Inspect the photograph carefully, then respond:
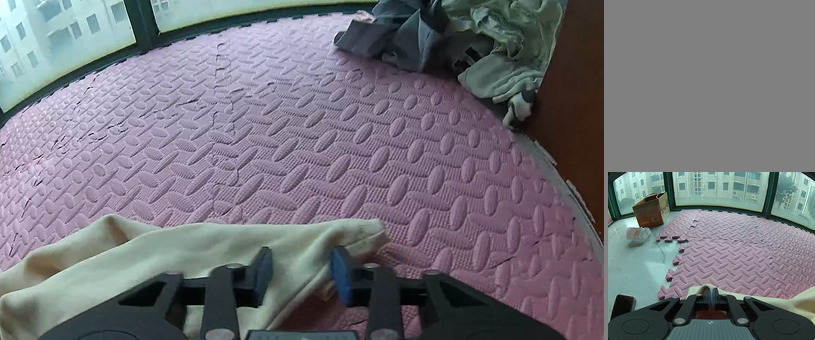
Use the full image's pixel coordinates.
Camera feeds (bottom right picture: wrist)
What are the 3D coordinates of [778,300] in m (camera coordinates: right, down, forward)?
(0.152, 0.098, 0.193)

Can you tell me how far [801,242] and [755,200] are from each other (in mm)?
361

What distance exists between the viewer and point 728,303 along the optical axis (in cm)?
8.9

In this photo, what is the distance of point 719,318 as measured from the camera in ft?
0.62

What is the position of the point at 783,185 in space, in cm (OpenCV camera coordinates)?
(43.0, -43.8, 43.3)

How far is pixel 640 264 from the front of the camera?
0.30 meters

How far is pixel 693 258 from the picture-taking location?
0.31 m

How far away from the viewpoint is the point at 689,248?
0.35 metres

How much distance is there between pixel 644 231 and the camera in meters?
0.39

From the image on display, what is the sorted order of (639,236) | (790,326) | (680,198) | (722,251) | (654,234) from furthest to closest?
(680,198) → (654,234) → (639,236) → (722,251) → (790,326)

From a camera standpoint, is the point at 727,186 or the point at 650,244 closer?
the point at 650,244

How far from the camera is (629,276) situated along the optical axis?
0.27 meters

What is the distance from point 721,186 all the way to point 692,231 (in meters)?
0.36

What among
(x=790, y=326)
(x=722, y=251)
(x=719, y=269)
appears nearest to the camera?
(x=790, y=326)

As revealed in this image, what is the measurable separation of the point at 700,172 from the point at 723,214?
0.30 m

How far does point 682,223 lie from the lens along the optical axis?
476mm

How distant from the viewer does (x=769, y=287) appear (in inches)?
9.52

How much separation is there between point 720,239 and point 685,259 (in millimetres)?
149

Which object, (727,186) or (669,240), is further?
(727,186)

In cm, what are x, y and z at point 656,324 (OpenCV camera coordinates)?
(-3.4, 4.0, 4.9)

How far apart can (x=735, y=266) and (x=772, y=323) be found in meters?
0.25

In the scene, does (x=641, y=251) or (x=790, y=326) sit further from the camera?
(x=641, y=251)

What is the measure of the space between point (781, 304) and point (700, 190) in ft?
2.21
